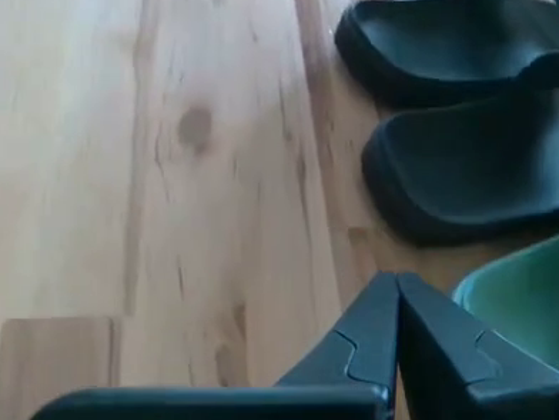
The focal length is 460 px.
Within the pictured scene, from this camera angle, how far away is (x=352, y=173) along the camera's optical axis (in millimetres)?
264

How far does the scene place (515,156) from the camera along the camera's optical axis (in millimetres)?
265

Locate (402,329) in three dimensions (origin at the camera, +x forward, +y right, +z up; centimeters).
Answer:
(8.3, 2.3, -2.2)

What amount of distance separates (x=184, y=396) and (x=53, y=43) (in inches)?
10.85

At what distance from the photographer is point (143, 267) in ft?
0.694

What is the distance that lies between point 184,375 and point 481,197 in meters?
0.172

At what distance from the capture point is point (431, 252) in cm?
24.7

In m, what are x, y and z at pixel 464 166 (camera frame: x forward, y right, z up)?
(0.251, 0.106, 0.025)

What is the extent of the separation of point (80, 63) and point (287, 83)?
0.113 meters

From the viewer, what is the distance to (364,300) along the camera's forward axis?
8.4cm

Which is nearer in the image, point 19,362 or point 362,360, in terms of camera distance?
point 362,360

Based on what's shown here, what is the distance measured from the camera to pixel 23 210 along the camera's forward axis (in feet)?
0.706

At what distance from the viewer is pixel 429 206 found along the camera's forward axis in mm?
230

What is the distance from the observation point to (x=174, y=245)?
220mm

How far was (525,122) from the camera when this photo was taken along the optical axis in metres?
0.284

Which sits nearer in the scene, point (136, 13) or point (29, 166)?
point (29, 166)

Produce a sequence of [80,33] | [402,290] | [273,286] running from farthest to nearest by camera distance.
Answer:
[80,33] → [273,286] → [402,290]

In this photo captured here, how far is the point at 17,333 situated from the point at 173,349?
5.6cm

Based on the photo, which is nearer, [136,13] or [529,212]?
[529,212]

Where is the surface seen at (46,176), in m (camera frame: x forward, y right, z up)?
(0.226, -0.102, 0.015)

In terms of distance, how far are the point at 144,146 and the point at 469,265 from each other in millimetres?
184

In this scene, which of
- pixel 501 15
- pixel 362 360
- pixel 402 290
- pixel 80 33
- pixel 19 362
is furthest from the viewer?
pixel 501 15

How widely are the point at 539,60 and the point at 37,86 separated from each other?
0.291 m
